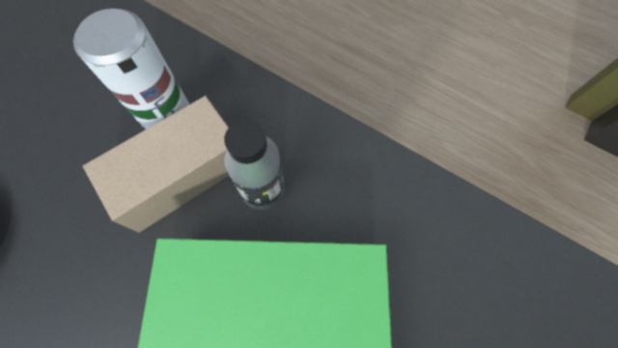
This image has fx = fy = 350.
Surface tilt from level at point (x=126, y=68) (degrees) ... 90
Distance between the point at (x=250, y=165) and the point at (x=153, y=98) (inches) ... 4.7
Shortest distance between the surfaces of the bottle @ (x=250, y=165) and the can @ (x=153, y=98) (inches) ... 3.3
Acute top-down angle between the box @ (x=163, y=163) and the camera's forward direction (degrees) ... 52
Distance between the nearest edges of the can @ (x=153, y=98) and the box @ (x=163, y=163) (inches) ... 0.2
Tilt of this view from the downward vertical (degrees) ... 21
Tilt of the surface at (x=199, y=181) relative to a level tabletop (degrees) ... 90
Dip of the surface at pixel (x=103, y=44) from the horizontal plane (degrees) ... 0
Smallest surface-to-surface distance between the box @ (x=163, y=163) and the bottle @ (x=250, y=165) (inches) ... 0.4
